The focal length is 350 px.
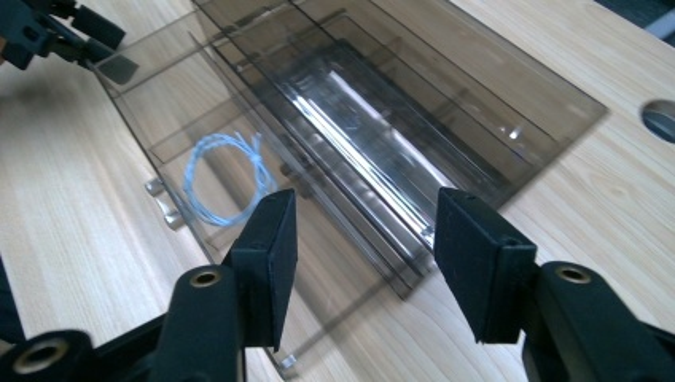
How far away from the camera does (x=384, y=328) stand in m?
0.24

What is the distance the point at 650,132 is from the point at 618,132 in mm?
27

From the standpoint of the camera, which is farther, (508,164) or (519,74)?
(508,164)

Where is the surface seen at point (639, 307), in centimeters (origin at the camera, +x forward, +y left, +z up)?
(24.0, -21.2, -8.1)

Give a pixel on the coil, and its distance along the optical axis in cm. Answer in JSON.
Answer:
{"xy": [223, 179], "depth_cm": 28.9}

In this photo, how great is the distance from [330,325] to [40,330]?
0.664 feet

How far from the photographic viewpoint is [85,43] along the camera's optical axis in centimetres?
26.5

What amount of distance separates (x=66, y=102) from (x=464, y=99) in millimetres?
363

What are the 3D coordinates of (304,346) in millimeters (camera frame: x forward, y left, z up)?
(232, 21, -104)

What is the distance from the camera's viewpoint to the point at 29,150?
0.30 meters

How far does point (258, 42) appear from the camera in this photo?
0.28 m

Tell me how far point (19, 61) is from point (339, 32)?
0.849ft

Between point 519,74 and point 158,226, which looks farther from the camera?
point 158,226

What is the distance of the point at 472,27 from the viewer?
226mm

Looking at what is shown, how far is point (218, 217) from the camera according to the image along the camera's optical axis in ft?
0.90

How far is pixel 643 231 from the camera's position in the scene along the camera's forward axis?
0.26 meters

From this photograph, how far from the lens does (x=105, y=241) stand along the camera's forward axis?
0.879 ft

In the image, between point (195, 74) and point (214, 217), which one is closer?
point (214, 217)
